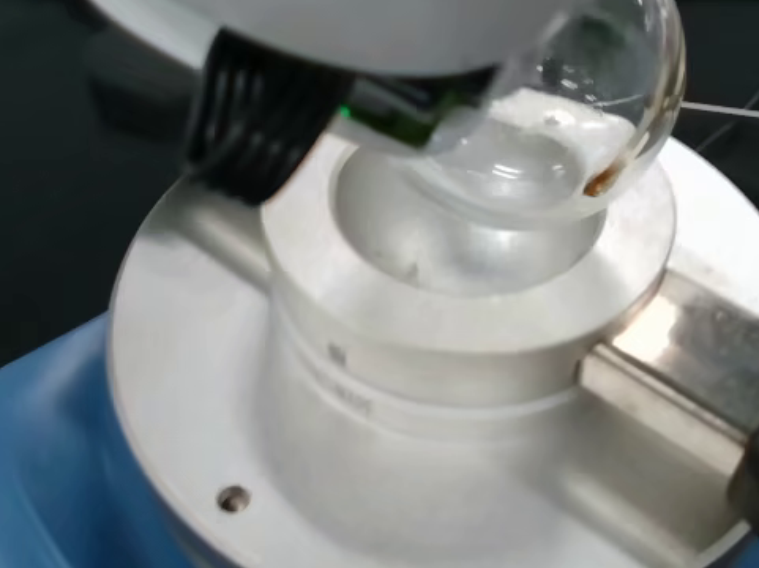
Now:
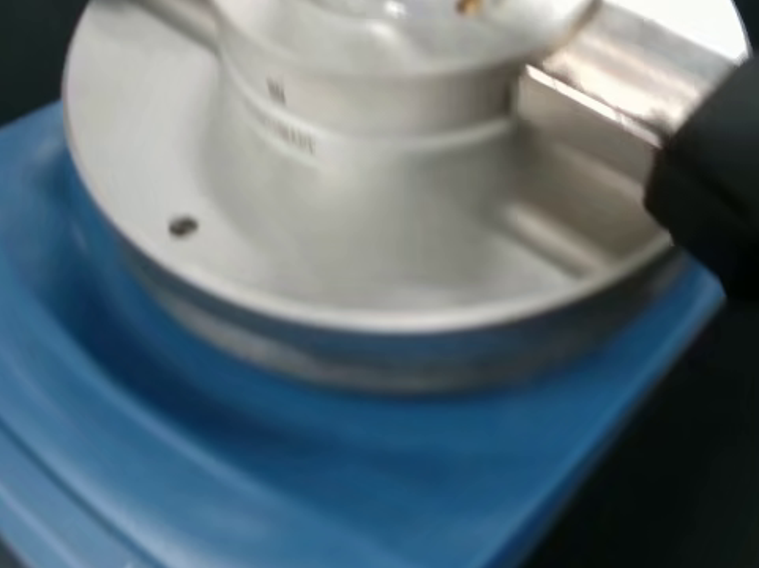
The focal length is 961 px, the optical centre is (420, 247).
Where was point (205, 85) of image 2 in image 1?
[256, 331]
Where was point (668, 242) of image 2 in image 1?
[745, 532]
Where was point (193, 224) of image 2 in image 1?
[244, 497]
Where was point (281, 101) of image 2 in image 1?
[341, 363]
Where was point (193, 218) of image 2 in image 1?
[244, 489]
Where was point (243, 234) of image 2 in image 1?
[297, 507]
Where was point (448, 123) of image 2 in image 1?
[516, 396]
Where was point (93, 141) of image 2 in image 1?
[139, 393]
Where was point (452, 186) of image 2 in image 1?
[515, 457]
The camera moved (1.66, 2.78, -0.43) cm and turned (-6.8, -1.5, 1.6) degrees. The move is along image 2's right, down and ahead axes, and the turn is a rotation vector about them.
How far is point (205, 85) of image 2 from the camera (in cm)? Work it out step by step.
Match in image 1: (256, 331)
Lens distortion: small
Without the rotation = (256, 331) rotated by (6.8, 1.5, -1.6) degrees = (283, 221)
Disparity in y = 221 − 85 = 136 px
Pixels from centre = 221 − 247 = -26 px
Depth = (focal length × move down − pixels from centre × move ahead) ÷ disparity = (961 × 2.78 − (-26) × (-0.43)) ÷ 136 = (2671.58 − 11.18) ÷ 136 = 2660.4 ÷ 136 = 19.6 cm
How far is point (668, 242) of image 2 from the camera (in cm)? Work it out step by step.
Match in image 1: (745, 532)
Lens distortion: small
Without the rotation = (745, 532) rotated by (6.8, 1.5, -1.6) degrees = (770, 404)
Disparity in y = 404 − 242 = 162 px
Pixels from centre = 404 − 247 = 157 px
Depth = (focal length × move down − pixels from centre × move ahead) ÷ disparity = (961 × 2.78 − 157 × (-0.43)) ÷ 162 = (2671.58 − (-67.51)) ÷ 162 = 2739.09 ÷ 162 = 16.9 cm
